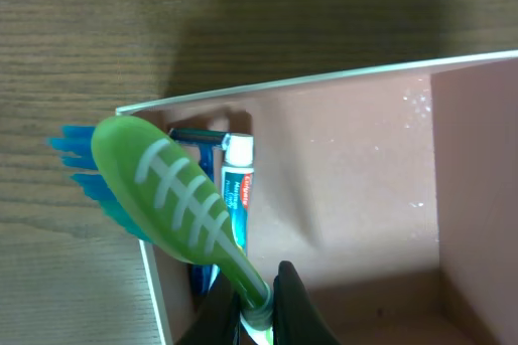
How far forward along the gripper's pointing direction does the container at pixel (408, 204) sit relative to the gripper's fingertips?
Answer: Something like 0.133 meters.
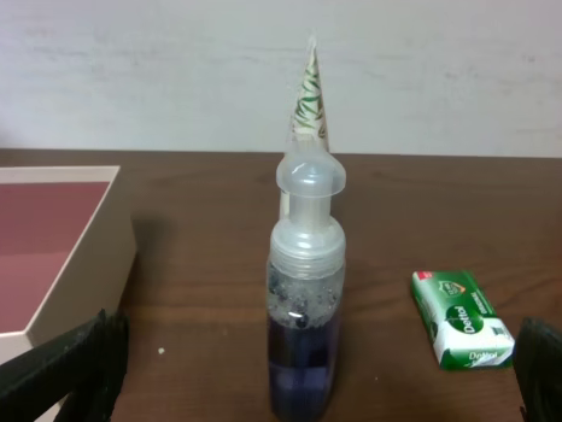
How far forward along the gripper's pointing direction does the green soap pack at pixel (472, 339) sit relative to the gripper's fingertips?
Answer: Something like 0.144 meters.
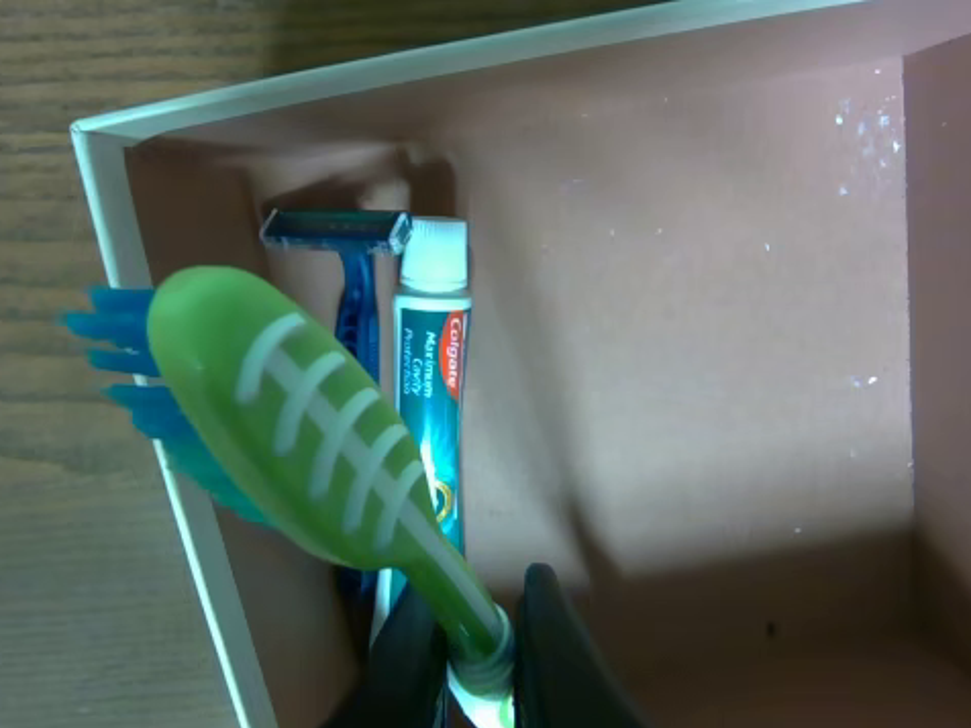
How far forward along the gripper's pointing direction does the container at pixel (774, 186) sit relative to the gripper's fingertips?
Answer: Something like 0.124 meters.
